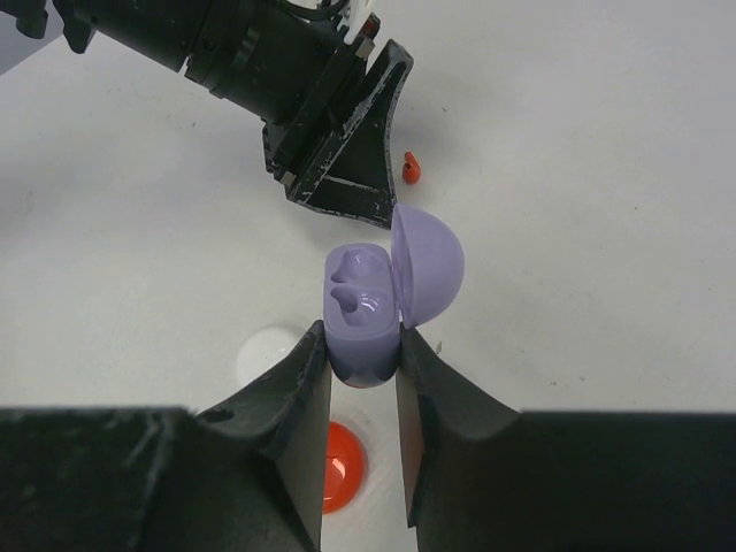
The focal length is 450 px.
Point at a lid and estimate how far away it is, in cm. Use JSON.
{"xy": [428, 259], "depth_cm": 11.3}
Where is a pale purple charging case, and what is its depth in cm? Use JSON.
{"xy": [372, 286], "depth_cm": 12.7}
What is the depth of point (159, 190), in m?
0.39
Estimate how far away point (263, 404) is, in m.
0.08
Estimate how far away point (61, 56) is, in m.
0.52
